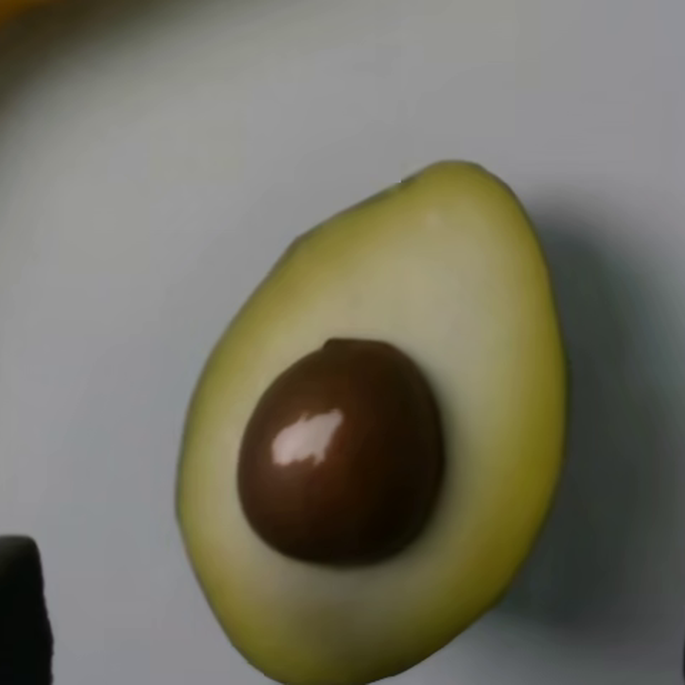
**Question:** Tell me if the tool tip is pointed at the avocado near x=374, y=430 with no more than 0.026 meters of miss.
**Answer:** Yes.

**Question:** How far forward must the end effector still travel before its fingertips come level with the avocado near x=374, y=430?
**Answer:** 17 millimeters.

